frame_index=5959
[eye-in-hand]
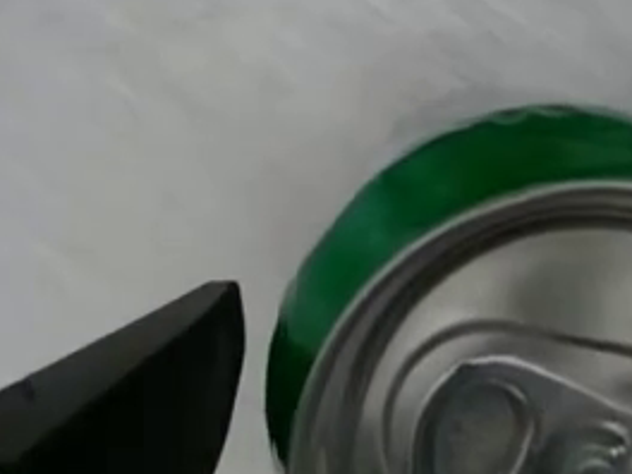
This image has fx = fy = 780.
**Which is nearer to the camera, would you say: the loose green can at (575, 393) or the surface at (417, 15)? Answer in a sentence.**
I'd say the loose green can at (575, 393).

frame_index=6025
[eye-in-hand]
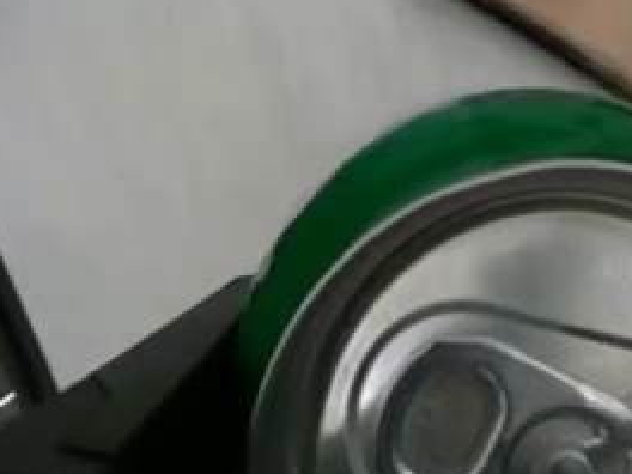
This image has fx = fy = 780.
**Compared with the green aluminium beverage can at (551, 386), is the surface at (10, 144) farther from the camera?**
yes

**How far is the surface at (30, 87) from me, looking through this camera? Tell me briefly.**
About 354 millimetres from the camera.

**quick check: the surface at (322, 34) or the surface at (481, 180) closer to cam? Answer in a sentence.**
The closer one is the surface at (481, 180).

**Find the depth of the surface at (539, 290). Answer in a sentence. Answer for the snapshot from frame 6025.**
Its depth is about 72 millimetres.

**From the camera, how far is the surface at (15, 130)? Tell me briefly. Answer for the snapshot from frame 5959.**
About 207 millimetres.

